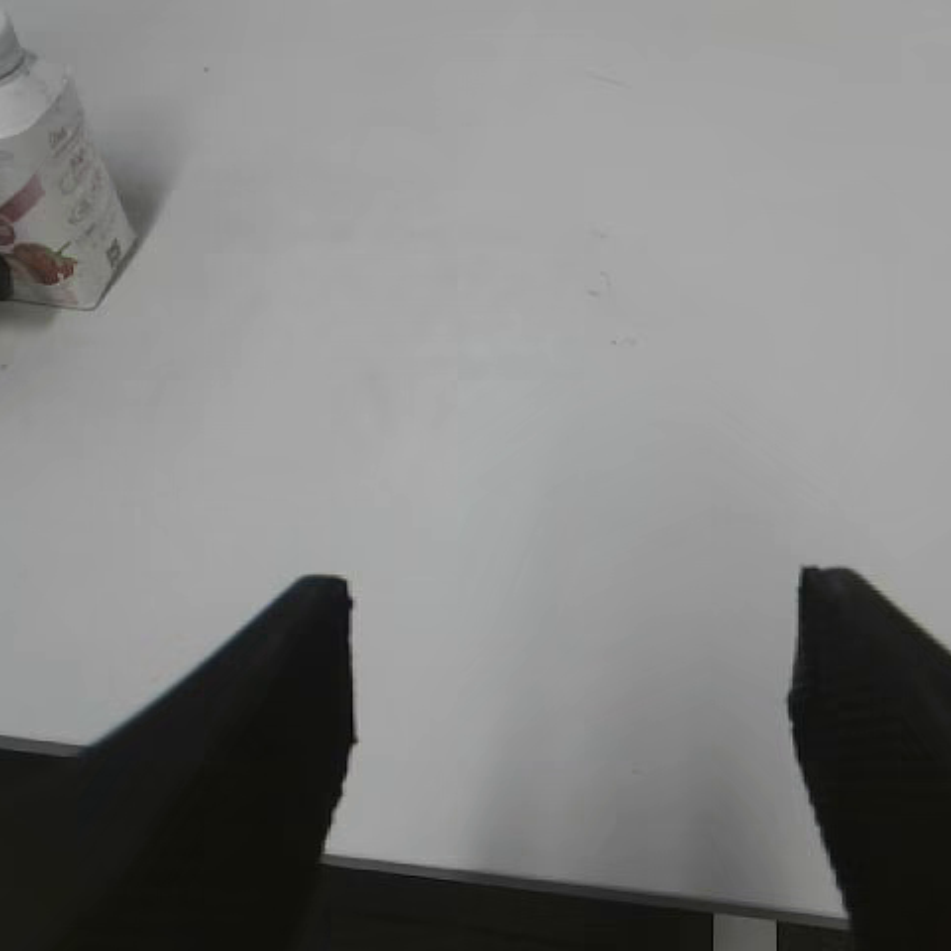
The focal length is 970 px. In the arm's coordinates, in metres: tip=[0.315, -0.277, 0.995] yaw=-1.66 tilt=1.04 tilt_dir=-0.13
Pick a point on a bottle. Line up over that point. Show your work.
Bottle: pixel (32, 171)
Where the gripper would land: (521, 935)
Gap right in the picture ≈ -0.201 m
Gap up in the picture ≈ 0.263 m
Picture right, in the arm's axes = (cos(yaw), sin(yaw)) = (cos(-1.66), sin(-1.66)) = (-0.089, -0.996)
Picture up, in the arm's axes = (-sin(yaw), cos(yaw)) = (0.996, -0.089)
Move = gap right × picture right + gap up × picture up = -0.201 × (-0.089, -0.996) + 0.263 × (0.996, -0.089) = (0.280, 0.177) m
New position = tip + move = (0.315, -0.277) + (0.280, 0.177) = (0.595, -0.100) m
Length of the move = √(0.280² + 0.177²) = 0.331 m
Lined up before moving (within 0.02 m)? 0.331 ≥ 0.02, so no
